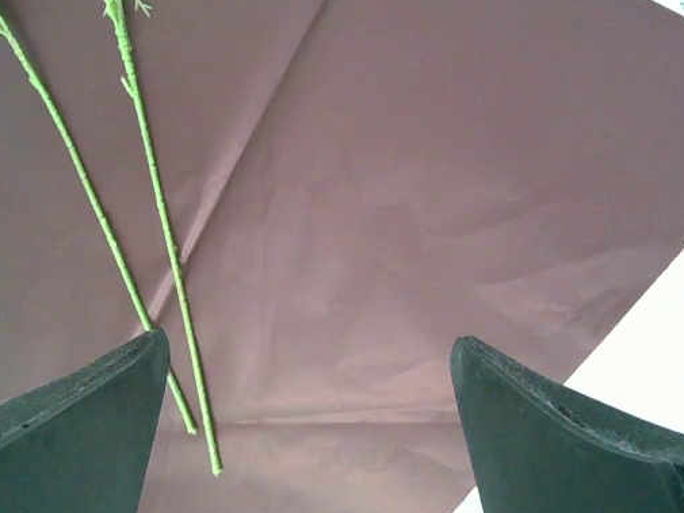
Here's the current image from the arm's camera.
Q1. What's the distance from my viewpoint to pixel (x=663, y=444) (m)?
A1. It's roughly 0.074 m from the lens.

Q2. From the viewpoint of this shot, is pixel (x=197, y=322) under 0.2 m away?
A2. no

